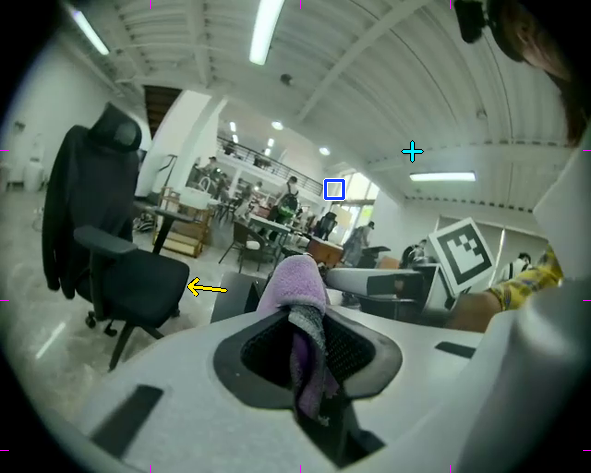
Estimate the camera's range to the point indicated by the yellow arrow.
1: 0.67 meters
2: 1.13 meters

2

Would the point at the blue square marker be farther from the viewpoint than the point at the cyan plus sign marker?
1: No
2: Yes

2

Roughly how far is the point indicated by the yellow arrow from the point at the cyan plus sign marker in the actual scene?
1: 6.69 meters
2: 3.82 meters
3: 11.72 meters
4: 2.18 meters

2

